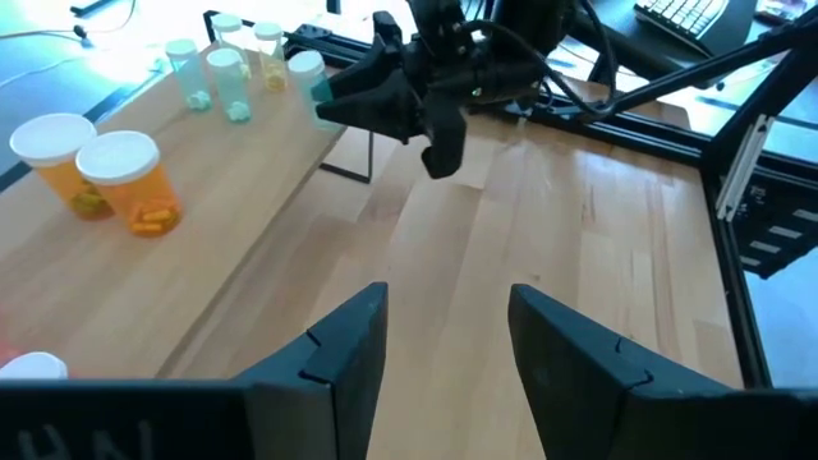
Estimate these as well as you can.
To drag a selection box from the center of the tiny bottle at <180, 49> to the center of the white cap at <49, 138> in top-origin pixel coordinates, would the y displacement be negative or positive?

Positive.

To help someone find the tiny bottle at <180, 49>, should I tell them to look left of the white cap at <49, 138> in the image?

No.

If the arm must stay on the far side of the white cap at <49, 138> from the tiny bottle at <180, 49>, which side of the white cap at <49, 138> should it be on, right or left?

Left.

